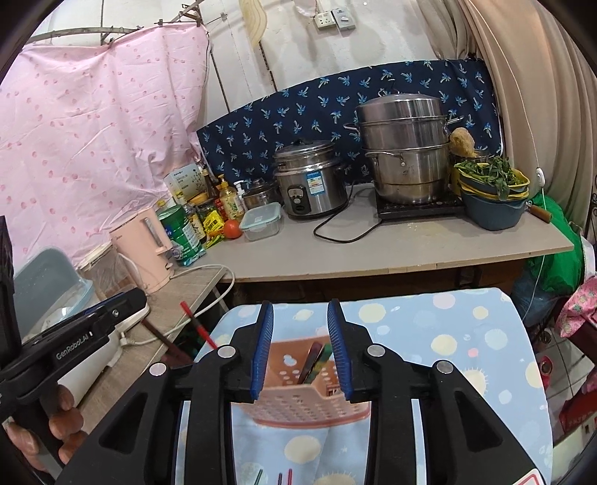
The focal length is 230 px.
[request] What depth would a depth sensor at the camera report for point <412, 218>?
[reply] 65.5 centimetres
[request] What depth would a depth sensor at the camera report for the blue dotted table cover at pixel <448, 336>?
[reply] 32.5 centimetres
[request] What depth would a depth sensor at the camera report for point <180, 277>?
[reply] 67.5 centimetres
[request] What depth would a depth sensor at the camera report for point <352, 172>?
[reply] 100.4 centimetres
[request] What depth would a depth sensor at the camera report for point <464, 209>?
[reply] 56.2 centimetres
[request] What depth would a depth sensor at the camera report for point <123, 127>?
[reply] 64.0 centimetres
